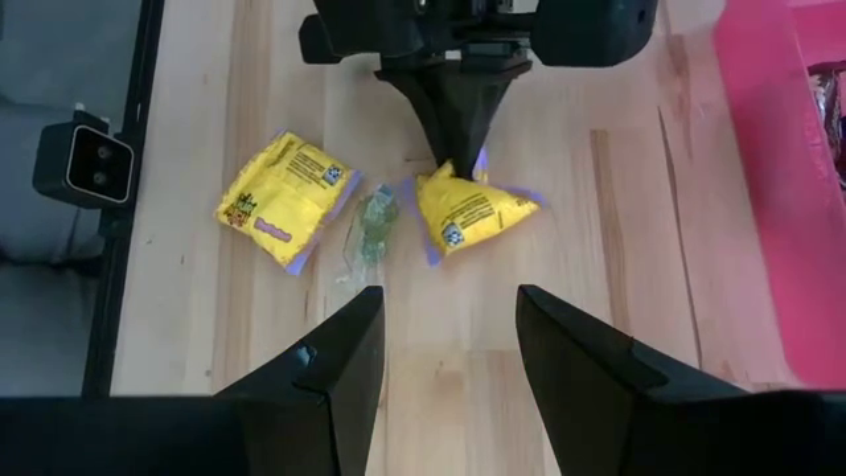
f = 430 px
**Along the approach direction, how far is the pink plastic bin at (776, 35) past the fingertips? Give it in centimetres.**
Around 14.1 centimetres forward.

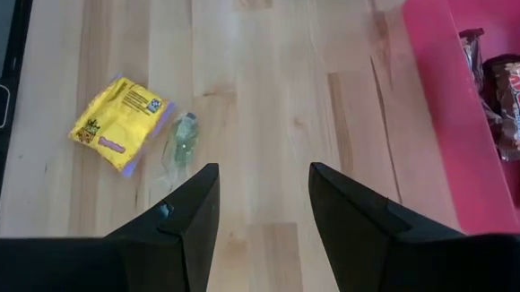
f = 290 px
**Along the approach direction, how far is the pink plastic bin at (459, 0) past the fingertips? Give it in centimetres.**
Around 22.2 centimetres forward.

